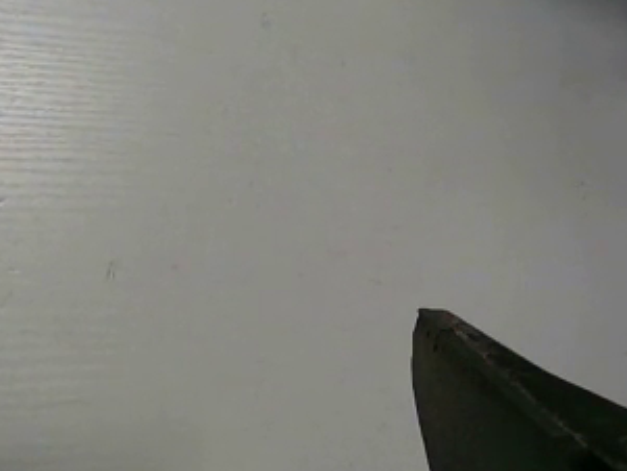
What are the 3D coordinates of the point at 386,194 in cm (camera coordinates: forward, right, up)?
(37.0, 3.1, 1.8)

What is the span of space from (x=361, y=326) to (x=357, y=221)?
4.5 cm

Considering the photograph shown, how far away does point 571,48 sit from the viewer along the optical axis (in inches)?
17.54

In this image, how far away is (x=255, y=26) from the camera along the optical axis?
0.335m

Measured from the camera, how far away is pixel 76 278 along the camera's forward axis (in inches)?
11.32

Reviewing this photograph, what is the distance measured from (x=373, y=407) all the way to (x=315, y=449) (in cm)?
3.4

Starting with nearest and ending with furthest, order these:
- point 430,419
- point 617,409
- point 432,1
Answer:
point 617,409 < point 430,419 < point 432,1

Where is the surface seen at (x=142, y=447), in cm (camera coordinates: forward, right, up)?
(30.0, -6.4, -7.9)

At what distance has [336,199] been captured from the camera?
0.355 m

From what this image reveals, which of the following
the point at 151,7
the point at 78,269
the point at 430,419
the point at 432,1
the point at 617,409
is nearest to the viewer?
the point at 617,409

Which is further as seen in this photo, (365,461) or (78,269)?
(365,461)

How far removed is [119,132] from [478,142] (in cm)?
18.3

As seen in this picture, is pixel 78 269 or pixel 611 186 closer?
pixel 78 269

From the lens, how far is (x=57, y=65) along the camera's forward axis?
287mm

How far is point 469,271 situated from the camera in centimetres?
39.7

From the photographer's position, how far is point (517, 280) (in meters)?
0.415

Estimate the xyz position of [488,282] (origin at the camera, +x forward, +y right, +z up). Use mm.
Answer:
(404, 82, -22)

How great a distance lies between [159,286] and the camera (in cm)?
30.6

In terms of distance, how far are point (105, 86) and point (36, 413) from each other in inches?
4.77

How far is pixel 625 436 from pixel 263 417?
0.824 feet

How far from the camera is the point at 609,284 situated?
45.5cm

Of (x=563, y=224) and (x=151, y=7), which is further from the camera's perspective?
(x=563, y=224)

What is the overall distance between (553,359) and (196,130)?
0.224m
